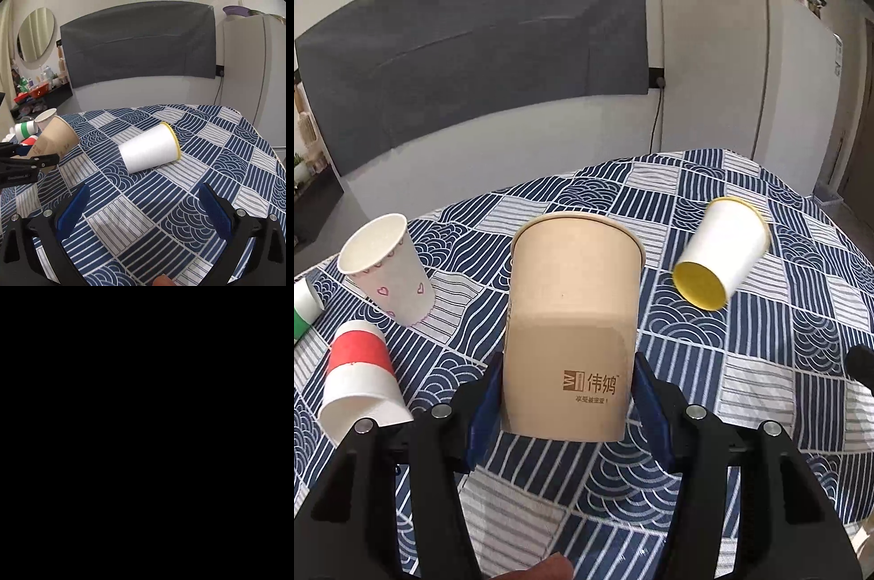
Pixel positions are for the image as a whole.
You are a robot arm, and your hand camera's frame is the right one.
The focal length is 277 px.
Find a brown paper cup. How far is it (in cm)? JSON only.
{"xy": [570, 320], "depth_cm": 9.9}
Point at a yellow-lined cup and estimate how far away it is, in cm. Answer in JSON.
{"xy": [720, 258], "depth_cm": 18.8}
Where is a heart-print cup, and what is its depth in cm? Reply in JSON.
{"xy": [387, 267], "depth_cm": 17.7}
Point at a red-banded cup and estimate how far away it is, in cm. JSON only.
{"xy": [360, 384], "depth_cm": 13.1}
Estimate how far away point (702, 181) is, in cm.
35.4
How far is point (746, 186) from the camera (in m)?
0.344
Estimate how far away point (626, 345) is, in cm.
10.5
